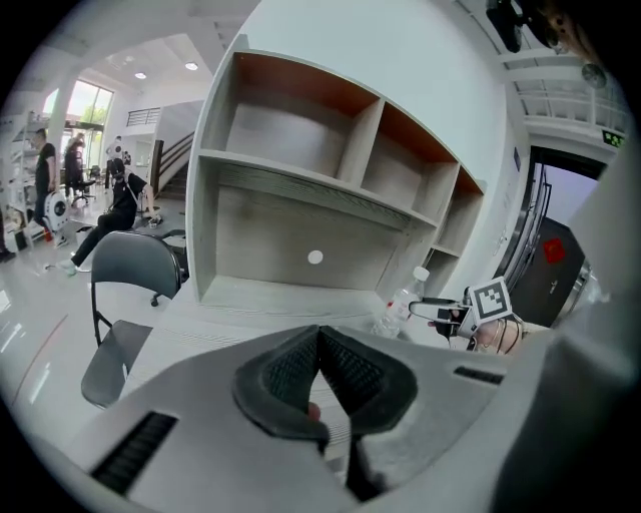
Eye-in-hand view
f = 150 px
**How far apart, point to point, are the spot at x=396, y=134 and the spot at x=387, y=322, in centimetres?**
52.1 centimetres

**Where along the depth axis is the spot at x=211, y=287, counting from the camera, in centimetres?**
37.9 centimetres

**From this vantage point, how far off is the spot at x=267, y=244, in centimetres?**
43.9 centimetres

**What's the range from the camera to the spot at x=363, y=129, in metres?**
0.281 metres

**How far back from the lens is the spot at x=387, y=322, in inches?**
13.5 inches

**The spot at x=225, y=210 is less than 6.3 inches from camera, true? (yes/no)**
no

